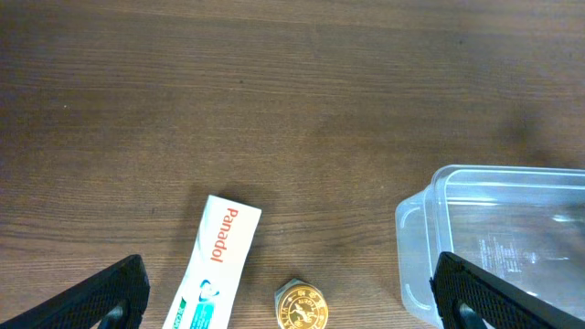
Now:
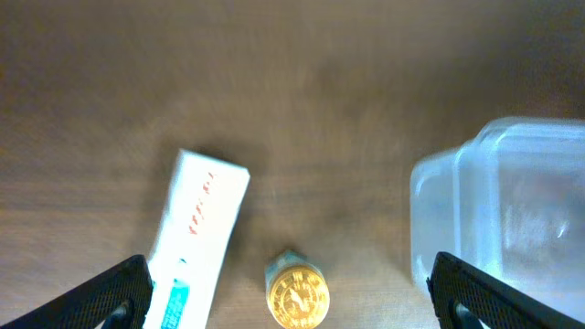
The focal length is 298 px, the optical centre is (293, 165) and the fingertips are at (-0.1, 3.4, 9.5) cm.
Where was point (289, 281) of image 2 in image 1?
[294, 296]
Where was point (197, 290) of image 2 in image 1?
[219, 307]
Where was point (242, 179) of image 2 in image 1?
[255, 213]
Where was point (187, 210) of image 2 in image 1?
[211, 240]
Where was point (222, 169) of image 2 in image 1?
[240, 207]
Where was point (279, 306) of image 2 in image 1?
[286, 318]
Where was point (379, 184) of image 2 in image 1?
[369, 220]
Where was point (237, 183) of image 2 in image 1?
[250, 216]
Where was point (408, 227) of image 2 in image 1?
[395, 256]
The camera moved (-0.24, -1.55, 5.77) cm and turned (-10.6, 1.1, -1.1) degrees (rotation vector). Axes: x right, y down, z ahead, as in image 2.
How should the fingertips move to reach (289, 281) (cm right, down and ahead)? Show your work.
In image 1: (294, 296)
Lens distortion: small
Without the rotation = (294, 296) rotated by (10.6, -1.1, 1.1) degrees = (287, 234)
Shift in y = 234 - 281 = -47 px
Pixels from centre = 234 - 165 = 69 px
Depth = (focal length * move down - pixels from centre * move ahead) / shift = (298 * (-1.55) - 69 * 5.77) / (-47) = (-461.9 - 398.13) / (-47) = -860.03 / (-47) = 18.3 cm
Right of the camera = (x - centre x) * depth / focal length = (289 - 293) * 18.3 / 298 = -0.2 cm
Down from the camera = (y - centre y) * depth / focal length = (281 - 165) * 18.3 / 298 = 7.1 cm
Offset = (right, down, depth) - fingertips = (-0.2, 7.1, 18.3) - (-0.1, 3.4, 9.5) = (-0.1, 3.7, 8.8) cm
Would closing now pinch that exact spot? no
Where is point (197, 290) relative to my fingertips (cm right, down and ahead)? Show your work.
In image 1: (219, 307)
Lens distortion: small
Without the rotation = (219, 307) rotated by (10.6, -1.1, 1.1) degrees = (216, 243)
Shift in y = 243 - 290 = -47 px
Pixels from centre = 243 - 165 = 78 px
Depth = (focal length * move down - pixels from centre * move ahead) / shift = (298 * (-1.55) - 78 * 5.77) / (-47) = (-461.9 - 450.06) / (-47) = -911.96 / (-47) = 19.4 cm
Right of the camera = (x - centre x) * depth / focal length = (197 - 293) * 19.4 / 298 = -6.2 cm
Down from the camera = (y - centre y) * depth / focal length = (290 - 165) * 19.4 / 298 = 8.1 cm
Offset = (right, down, depth) - fingertips = (-6.2, 8.1, 19.4) - (-0.1, 3.4, 9.5) = (-6.1, 4.7, 9.9) cm
Would closing now pinch that exact spot? no
